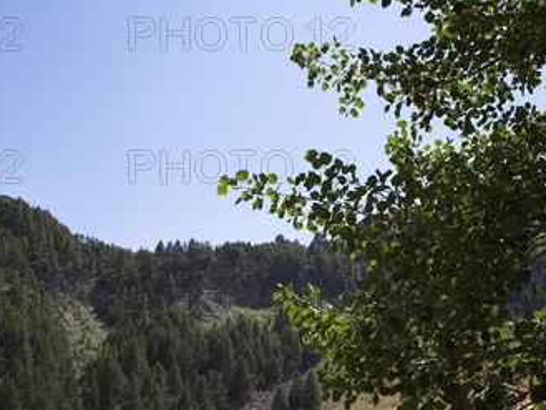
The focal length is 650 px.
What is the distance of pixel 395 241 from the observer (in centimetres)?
438

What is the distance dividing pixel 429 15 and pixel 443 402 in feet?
9.53

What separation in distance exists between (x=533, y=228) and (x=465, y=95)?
145cm

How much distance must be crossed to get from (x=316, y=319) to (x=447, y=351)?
1.26 m

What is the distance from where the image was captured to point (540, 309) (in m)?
4.72

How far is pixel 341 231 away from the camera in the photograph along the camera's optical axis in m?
4.56

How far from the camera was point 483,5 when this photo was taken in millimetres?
4876

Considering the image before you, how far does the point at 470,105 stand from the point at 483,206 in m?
1.32

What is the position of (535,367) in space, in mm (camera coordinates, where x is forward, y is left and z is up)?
(3532, -1444, -895)

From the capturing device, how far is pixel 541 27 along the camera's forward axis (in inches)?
180

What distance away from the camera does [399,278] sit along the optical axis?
14.0 feet

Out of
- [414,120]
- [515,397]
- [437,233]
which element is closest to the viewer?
[515,397]

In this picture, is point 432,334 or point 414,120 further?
point 414,120

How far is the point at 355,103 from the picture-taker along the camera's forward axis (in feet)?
18.6

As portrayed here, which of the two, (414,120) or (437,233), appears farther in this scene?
(414,120)

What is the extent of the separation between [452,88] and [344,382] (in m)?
2.47

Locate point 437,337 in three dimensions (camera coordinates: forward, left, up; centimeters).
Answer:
(392, -100, -81)

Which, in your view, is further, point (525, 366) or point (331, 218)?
point (331, 218)

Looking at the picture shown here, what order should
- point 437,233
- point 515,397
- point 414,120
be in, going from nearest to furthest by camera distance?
point 515,397 < point 437,233 < point 414,120

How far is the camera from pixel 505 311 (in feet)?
12.5

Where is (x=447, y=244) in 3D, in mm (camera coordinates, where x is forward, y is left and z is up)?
(4218, -1141, -261)

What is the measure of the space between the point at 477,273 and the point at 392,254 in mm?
597

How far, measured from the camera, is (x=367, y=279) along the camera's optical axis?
13.9ft
